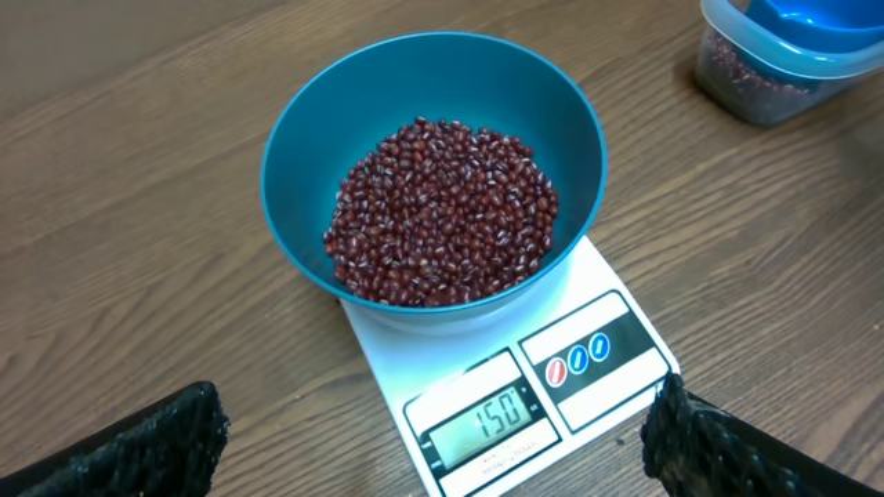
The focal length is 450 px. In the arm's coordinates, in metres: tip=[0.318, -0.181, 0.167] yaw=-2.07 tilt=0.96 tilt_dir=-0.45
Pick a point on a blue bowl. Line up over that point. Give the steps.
Blue bowl: at (462, 76)
Spot straight below the gripper: (463, 461)
Gap right in the image ≈ 0.004 m
Gap up in the image ≈ 0.205 m
Image right, in the arm's axes = (cos(yaw), sin(yaw)) = (cos(-2.07), sin(-2.07)) = (-0.479, -0.878)
Image up, in the arm's axes = (-sin(yaw), cos(yaw)) = (0.878, -0.479)
Move = gap right × image right + gap up × image up = 0.004 × (-0.479, -0.878) + 0.205 × (0.878, -0.479) = (0.178, -0.102) m
New position = tip + move = (0.318, -0.181) + (0.178, -0.102) = (0.496, -0.283) m
Distance to move = √(0.178² + (-0.102)²) = 0.205 m
Lined up before the move (within 0.02 m)? 0.205 ≥ 0.02, so no
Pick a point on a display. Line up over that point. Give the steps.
Display: at (495, 416)
Spot straight below the gripper: (463, 461)
Gap right in the image ≈ 0.018 m
Gap up in the image ≈ 0.022 m
Image right, in the arm's axes = (cos(yaw), sin(yaw)) = (cos(-2.07), sin(-2.07)) = (-0.479, -0.878)
Image up, in the arm's axes = (-sin(yaw), cos(yaw)) = (0.878, -0.479)
Move = gap right × image right + gap up × image up = 0.018 × (-0.479, -0.878) + 0.022 × (0.878, -0.479) = (0.011, -0.026) m
New position = tip + move = (0.318, -0.181) + (0.011, -0.026) = (0.329, -0.207) m
Distance to move = √(0.011² + (-0.026)²) = 0.028 m
Lined up before the move (within 0.02 m)? 0.028 ≥ 0.02, so no
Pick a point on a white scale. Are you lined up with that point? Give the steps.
White scale: at (507, 391)
Spot straight below the gripper: (463, 461)
Gap right in the image ≈ 0.025 m
Gap up in the image ≈ 0.035 m
Image right, in the arm's axes = (cos(yaw), sin(yaw)) = (cos(-2.07), sin(-2.07)) = (-0.479, -0.878)
Image up, in the arm's axes = (-sin(yaw), cos(yaw)) = (0.878, -0.479)
Move = gap right × image right + gap up × image up = 0.025 × (-0.479, -0.878) + 0.035 × (0.878, -0.479) = (0.019, -0.039) m
New position = tip + move = (0.318, -0.181) + (0.019, -0.039) = (0.337, -0.220) m
Distance to move = √(0.019² + (-0.039)²) = 0.043 m
Lined up (within 0.02 m)? 0.043 ≥ 0.02, so no
